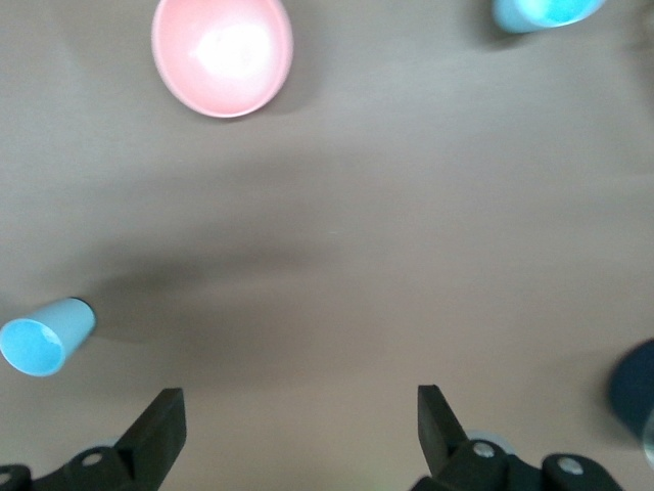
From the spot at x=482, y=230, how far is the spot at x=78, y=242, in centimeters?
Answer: 52.1cm
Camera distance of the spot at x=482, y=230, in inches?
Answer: 19.3in
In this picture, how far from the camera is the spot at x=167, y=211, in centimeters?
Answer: 49.7cm
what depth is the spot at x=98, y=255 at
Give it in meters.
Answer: 0.520m
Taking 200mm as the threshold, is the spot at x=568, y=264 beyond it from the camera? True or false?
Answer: true
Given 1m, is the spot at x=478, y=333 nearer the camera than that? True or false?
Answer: true
